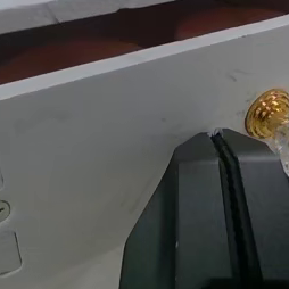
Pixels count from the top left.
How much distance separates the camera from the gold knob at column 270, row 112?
10.9 cm
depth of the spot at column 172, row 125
9.5 cm
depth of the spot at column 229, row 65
9.4 cm
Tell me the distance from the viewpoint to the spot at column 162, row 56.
8.4 cm
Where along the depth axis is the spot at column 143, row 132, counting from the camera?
9.2 cm
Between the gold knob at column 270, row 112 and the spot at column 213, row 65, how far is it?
2.6 cm
